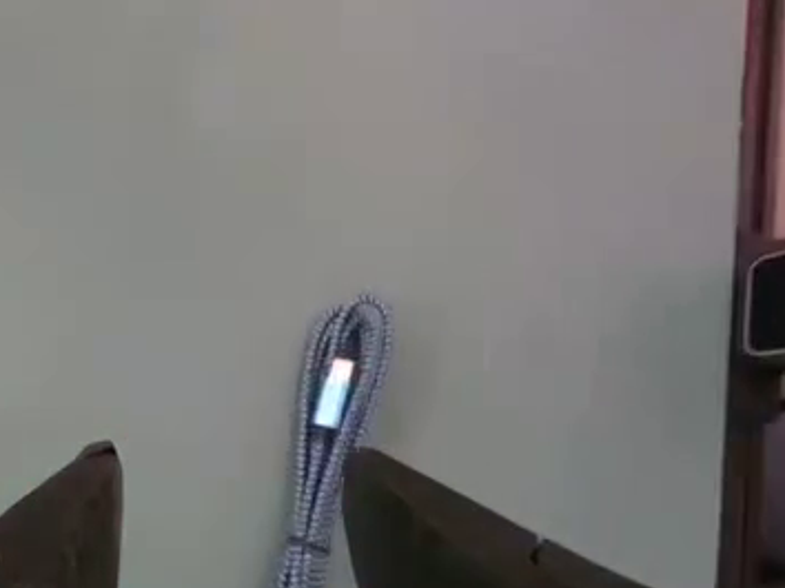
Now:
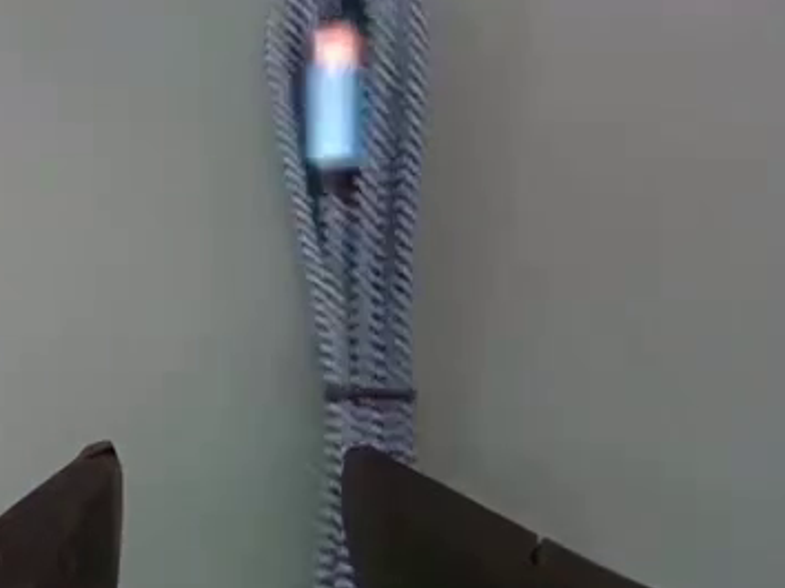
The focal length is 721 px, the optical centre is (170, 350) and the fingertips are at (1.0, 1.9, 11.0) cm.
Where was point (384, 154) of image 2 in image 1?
[351, 427]
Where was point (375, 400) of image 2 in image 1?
[316, 551]
